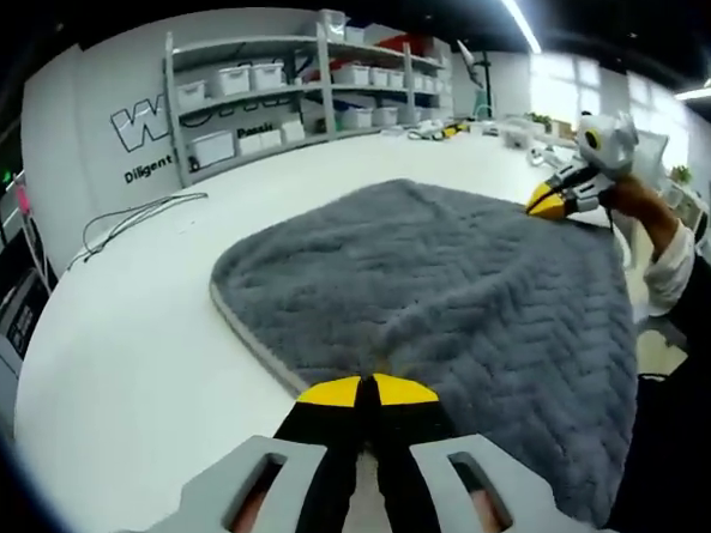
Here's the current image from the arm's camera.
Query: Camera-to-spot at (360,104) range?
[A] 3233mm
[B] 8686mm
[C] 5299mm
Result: A
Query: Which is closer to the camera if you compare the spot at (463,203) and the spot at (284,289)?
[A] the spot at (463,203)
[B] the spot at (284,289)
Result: B
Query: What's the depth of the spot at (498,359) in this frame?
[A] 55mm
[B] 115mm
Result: B
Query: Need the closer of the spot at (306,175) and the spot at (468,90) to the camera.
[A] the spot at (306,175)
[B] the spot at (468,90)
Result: A
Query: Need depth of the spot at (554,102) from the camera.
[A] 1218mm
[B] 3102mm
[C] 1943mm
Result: B
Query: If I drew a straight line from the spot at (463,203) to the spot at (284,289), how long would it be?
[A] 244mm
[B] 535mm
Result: A
